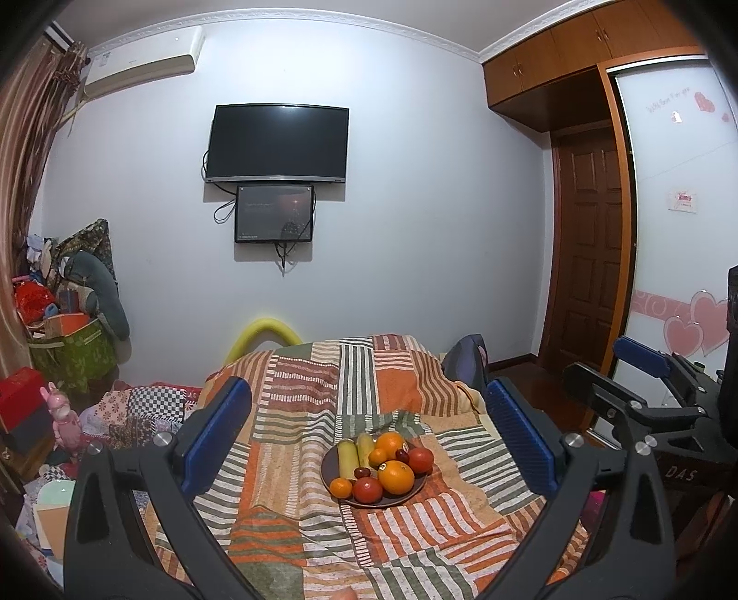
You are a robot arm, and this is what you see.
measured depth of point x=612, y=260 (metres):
1.4
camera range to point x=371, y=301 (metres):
1.6
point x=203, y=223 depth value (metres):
1.2
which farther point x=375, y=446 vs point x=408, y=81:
point x=408, y=81
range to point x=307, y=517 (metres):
0.3
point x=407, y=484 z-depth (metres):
0.4
